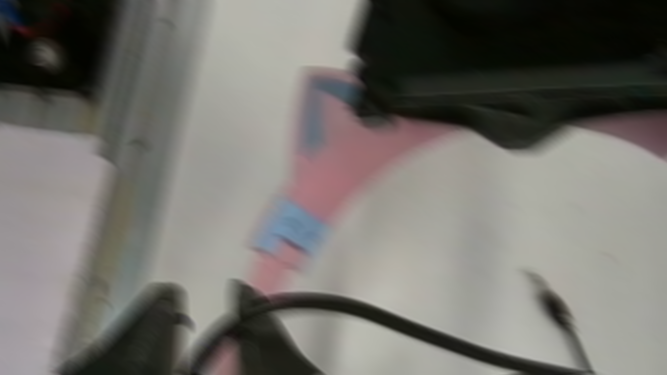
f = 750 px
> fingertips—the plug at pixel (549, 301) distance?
Approx. 29 centimeters.
